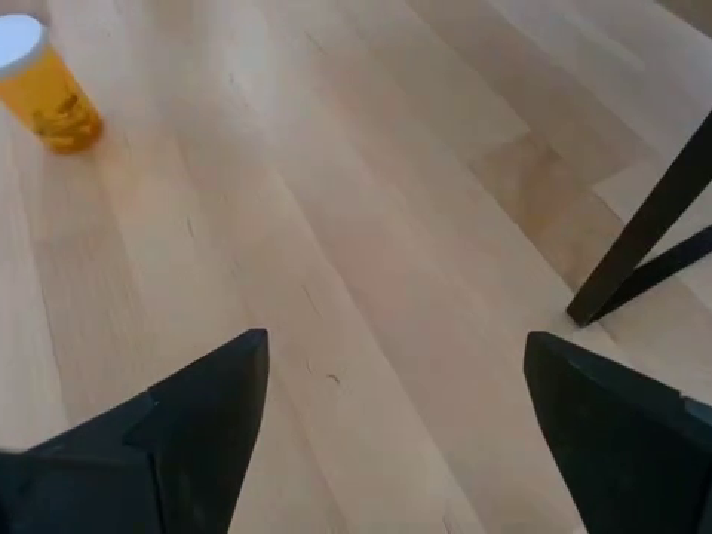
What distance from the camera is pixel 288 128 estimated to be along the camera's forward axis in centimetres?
29.1

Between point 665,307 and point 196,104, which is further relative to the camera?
point 196,104

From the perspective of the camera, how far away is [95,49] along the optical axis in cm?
34.4

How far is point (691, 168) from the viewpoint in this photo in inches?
4.96

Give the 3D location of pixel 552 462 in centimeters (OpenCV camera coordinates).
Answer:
(7.9, 7.8, 19.2)

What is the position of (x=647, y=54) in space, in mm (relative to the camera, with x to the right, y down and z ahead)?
(181, -132, 296)

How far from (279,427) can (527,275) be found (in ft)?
0.443

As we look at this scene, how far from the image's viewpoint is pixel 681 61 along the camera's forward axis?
0.290 meters

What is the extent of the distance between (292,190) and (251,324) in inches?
3.15

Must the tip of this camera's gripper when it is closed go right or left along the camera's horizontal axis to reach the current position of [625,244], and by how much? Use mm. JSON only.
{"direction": "right", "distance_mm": 81}

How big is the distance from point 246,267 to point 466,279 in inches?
4.34

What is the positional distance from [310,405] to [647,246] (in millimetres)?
144

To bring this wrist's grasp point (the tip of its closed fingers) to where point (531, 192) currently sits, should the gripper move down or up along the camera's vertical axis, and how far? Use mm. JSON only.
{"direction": "up", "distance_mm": 58}

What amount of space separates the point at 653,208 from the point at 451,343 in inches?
4.04

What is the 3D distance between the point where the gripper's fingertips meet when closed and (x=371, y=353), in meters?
0.113

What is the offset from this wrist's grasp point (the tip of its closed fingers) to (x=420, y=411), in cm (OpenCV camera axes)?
(1.7, 4.3, 9.7)

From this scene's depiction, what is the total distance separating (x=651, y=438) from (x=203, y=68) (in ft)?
1.093

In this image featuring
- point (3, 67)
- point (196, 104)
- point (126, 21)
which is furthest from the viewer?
point (126, 21)

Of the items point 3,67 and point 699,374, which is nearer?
point 699,374

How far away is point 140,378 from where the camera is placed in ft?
0.734

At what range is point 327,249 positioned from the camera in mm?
249

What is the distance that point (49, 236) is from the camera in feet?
0.878

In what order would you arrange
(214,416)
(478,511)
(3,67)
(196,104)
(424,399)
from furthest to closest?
(196,104) → (3,67) → (424,399) → (478,511) → (214,416)

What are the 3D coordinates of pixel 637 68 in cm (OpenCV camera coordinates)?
(17.1, -12.1, 29.0)

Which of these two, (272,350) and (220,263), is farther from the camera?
(220,263)

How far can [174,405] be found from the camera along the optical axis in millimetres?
68

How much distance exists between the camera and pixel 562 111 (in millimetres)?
280
